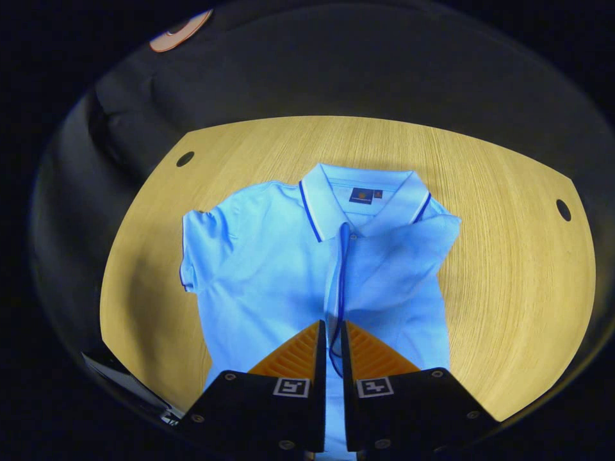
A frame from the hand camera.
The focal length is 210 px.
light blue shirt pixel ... (264, 269)
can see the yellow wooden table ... Yes.
